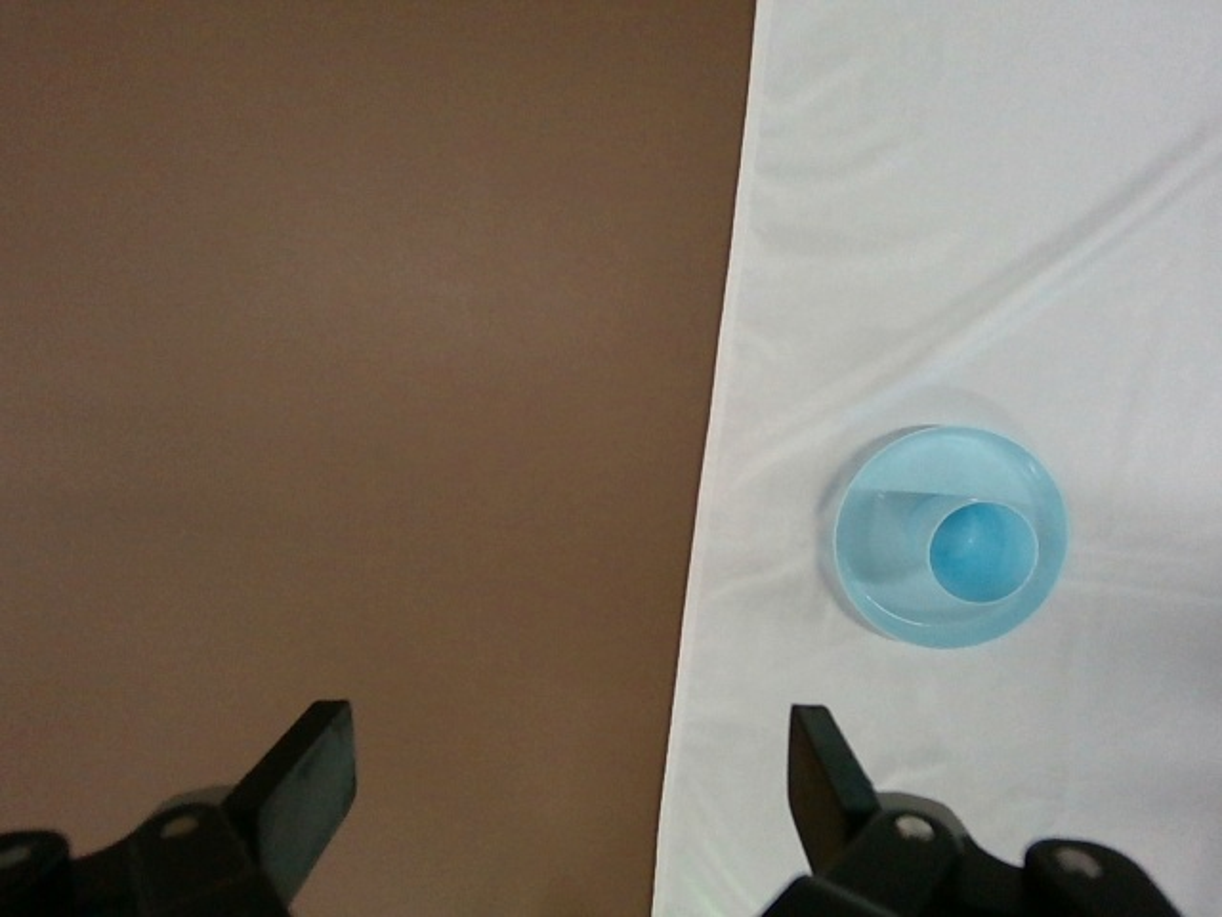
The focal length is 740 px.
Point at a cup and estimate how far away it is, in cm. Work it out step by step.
Position in the image: (982, 551)
Endpoints: (833, 536), (1066, 536)
Apparent span = 1066 − 833 = 233 px
Physical span ≈ 18.8 cm
Depth = focal length × physical span / apparent span = 740 × 18.8 / 233 = 59.7 cm
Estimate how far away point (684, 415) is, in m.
0.614
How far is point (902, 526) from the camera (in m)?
0.607
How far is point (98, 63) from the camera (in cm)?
61.4
